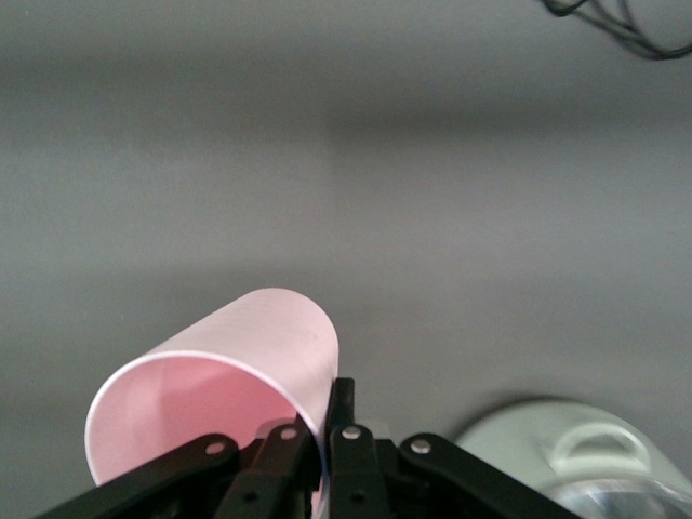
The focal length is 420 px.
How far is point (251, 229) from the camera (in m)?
0.431
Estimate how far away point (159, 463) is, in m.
0.104
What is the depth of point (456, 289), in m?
0.433
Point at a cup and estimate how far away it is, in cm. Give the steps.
Location: (255, 364)
Endpoints: (112, 376), (328, 404)
Span in pixels = √((328 - 112)² + (404 - 376)²) = 218 px
Real span ≈ 7.5 cm
Distance = focal length · real span / span in pixels = 420 · 7.5 / 218 = 14.4 cm
